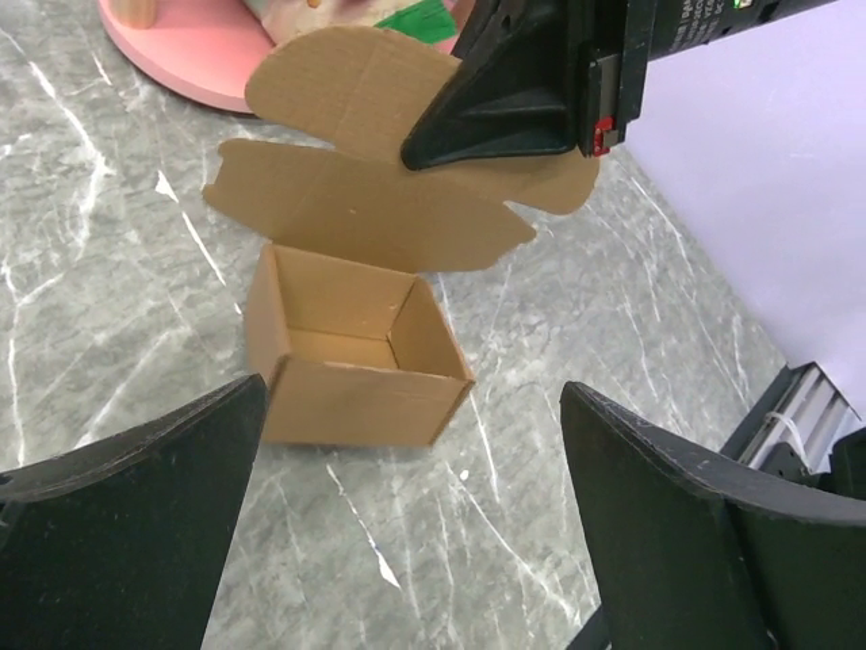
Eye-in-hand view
For the fingers to line up with the lid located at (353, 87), the hand should shift 1.1 in to the left.
The Euclidean distance from the gripper fingertips to the paper box located at (353, 348) is 8.8 in.
Along where the gripper points, the separation between its tips and the lid is 5.4 in.
